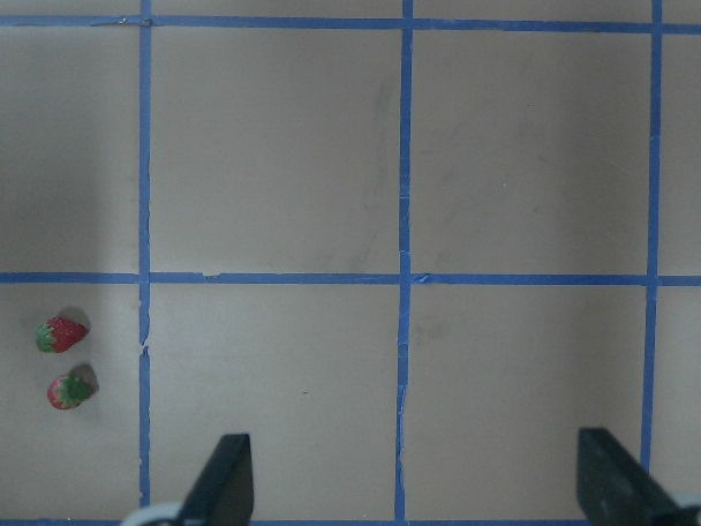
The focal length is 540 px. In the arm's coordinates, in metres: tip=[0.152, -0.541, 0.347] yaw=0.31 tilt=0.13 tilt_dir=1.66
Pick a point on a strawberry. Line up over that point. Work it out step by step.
Strawberry: pixel (58, 335)
Where the gripper would land: (377, 322)
Gap right in the picture ≈ -0.287 m
Gap up in the picture ≈ -0.004 m
Picture right, in the arm's axes = (cos(yaw), sin(yaw)) = (cos(0.31), sin(0.31)) = (0.952, 0.305)
Picture up, in the arm's axes = (-sin(yaw), cos(yaw)) = (-0.305, 0.952)
Move = gap right * picture right + gap up * picture up = -0.287 * (0.952, 0.305) + (-0.004) * (-0.305, 0.952) = (-0.272, -0.091) m
Target = tip + move = (0.152, -0.541) + (-0.272, -0.091) = (-0.120, -0.632) m
Length of the move = sqrt((-0.272)^2 + (-0.091)^2) = 0.287 m
Lined up before moving (within 0.02 m)? 0.287 >= 0.02, so no
